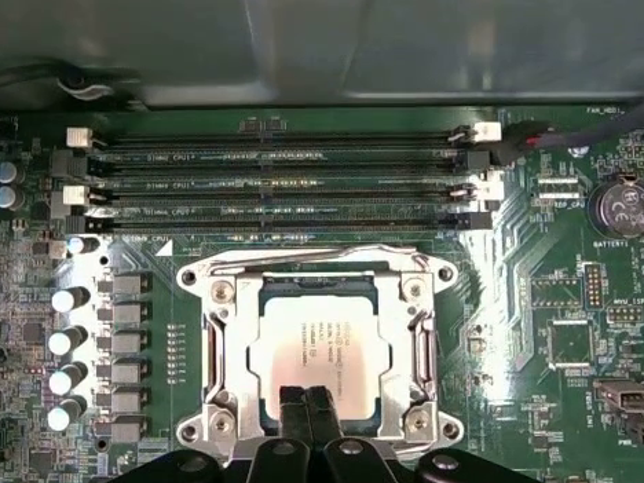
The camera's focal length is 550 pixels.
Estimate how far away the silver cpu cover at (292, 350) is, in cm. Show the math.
True size ≈ 8.2 cm
Edge pixels: (202, 353), (435, 347)
Apparent size = √((435 - 202)² + (353 - 347)²) = 233 px
Depth = focal length · true size / apparent size = 550 · 8.2 / 233 = 19.4 cm
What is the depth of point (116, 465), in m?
0.20
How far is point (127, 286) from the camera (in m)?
0.20
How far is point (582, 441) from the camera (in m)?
0.19
